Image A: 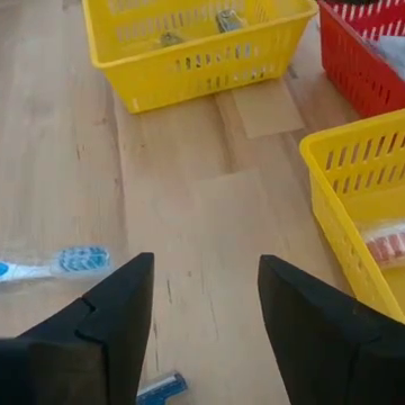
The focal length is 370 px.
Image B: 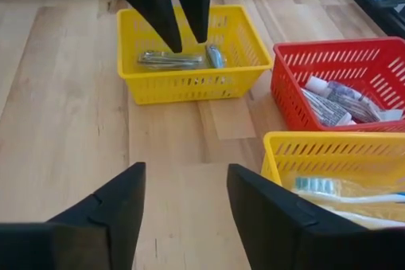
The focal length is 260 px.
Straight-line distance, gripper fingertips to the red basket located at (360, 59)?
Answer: 30.5 cm
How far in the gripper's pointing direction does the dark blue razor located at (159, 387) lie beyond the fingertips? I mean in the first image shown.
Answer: 3.5 cm
